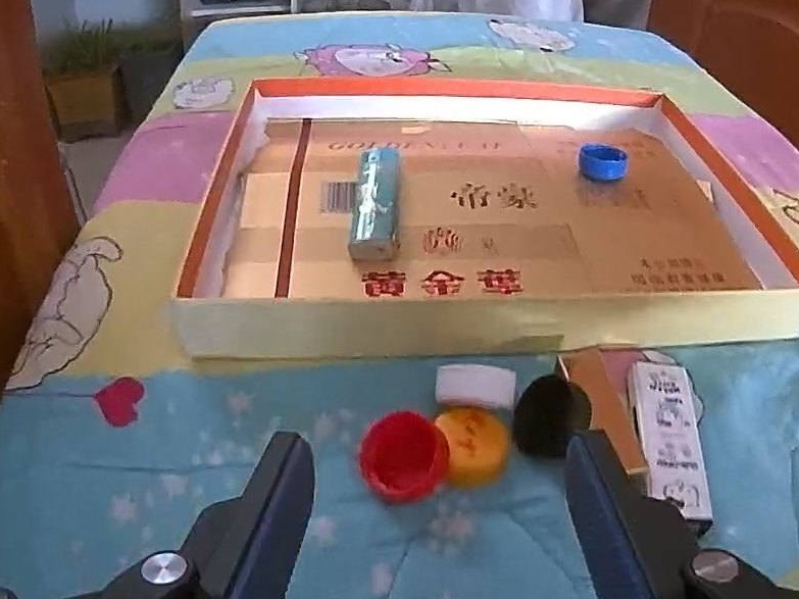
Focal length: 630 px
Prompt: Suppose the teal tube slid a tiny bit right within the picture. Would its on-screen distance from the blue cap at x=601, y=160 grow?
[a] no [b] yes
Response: [a]

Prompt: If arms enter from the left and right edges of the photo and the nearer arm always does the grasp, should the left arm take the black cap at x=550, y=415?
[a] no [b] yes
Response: [a]

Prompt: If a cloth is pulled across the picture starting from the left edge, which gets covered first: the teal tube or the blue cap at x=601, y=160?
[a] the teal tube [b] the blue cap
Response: [a]

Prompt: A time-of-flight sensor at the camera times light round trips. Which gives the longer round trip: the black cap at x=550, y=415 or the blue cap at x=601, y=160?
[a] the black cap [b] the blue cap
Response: [b]

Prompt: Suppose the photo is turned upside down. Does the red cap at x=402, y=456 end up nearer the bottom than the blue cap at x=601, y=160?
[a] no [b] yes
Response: [a]

